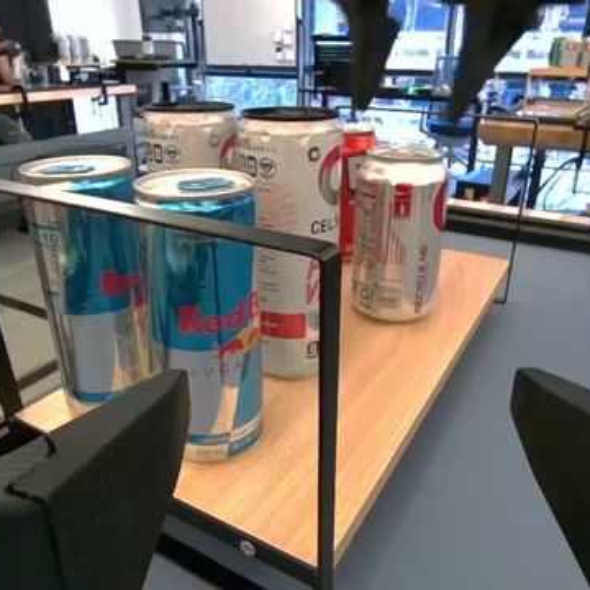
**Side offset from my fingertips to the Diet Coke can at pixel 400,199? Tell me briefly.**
About 5.5 cm right.

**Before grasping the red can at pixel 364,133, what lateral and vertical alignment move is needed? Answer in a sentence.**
Go 4.5 cm right and 3.5 cm up.

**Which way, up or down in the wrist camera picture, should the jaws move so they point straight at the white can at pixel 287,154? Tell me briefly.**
Looks like up.

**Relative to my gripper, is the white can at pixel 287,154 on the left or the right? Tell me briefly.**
Confirmed: left.

